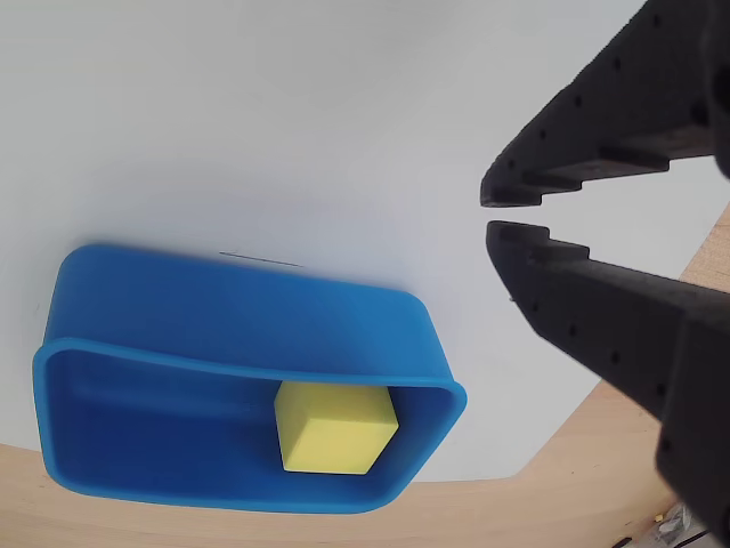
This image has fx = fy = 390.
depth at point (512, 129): 0.219 meters
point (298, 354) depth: 0.213 meters
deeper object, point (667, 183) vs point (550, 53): point (667, 183)
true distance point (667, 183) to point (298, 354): 0.252 meters
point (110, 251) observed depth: 0.226 meters
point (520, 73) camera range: 0.203 meters
